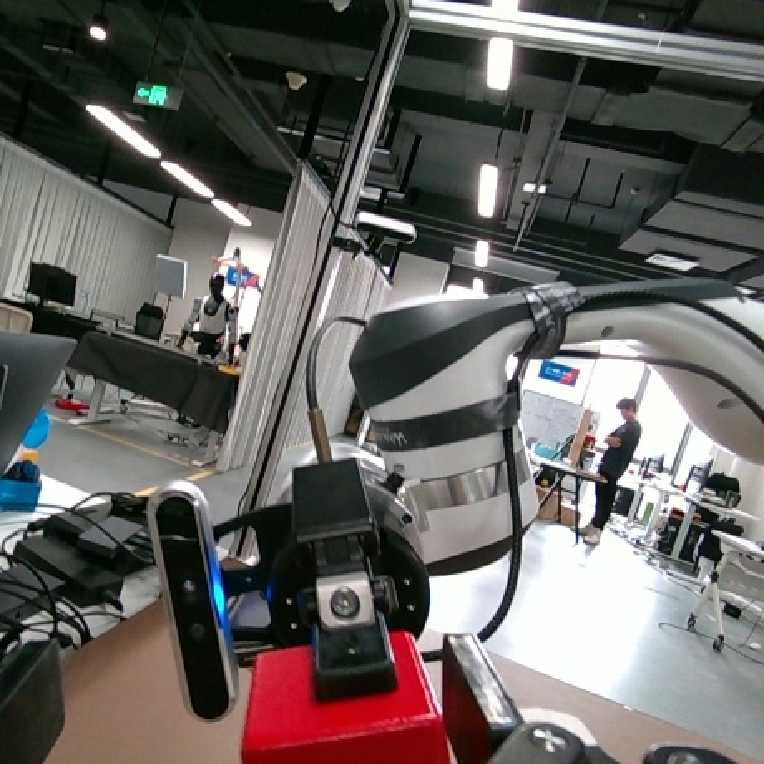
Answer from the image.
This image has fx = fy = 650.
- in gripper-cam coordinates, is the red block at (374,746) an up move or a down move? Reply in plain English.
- In my own camera frame, to point at the red block at (374,746) I have to go down.
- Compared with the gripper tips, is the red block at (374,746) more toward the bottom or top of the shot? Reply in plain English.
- The red block at (374,746) is nearer the bottom of the shot than the gripper tips.
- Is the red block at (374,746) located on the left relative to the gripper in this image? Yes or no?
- no
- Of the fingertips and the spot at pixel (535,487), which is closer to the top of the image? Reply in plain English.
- The spot at pixel (535,487) is nearer the top of the image than the fingertips.
